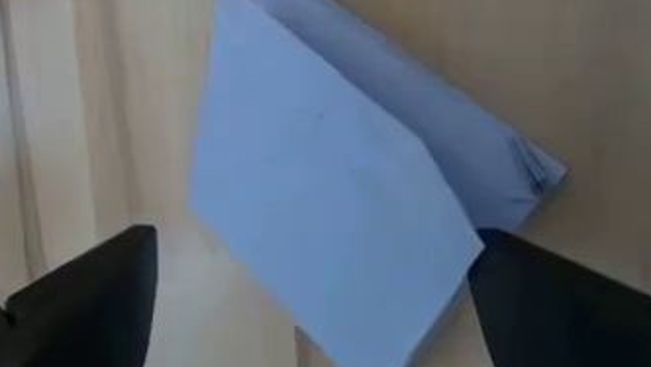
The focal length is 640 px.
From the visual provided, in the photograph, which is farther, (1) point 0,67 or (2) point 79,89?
(1) point 0,67

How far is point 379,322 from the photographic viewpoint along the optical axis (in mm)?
142

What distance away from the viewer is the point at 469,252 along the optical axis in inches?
4.81

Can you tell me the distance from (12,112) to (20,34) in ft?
0.109

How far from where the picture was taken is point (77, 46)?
20.2 centimetres

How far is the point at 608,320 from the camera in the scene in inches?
2.98

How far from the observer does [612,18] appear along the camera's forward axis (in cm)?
11.1

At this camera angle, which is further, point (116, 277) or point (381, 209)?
point (381, 209)

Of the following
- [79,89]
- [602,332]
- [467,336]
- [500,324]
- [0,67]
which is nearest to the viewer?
[602,332]

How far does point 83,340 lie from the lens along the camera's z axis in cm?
7.3

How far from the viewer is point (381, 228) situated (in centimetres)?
13.4

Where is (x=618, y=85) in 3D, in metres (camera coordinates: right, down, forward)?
(0.050, -0.017, 0.113)

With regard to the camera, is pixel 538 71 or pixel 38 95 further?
pixel 38 95

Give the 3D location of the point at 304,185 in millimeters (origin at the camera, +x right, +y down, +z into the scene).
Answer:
(-5, 0, 144)

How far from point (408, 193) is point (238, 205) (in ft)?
0.166

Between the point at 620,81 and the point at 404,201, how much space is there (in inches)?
1.71

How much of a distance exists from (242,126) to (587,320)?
0.094m

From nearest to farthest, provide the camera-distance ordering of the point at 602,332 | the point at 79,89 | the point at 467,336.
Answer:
the point at 602,332 < the point at 467,336 < the point at 79,89

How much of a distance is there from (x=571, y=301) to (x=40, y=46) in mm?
198

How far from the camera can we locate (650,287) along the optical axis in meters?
0.118

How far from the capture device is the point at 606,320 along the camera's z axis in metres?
0.076

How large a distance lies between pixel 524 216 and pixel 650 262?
2.2 cm

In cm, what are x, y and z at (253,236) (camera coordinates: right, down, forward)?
(-1.8, 1.3, 16.0)
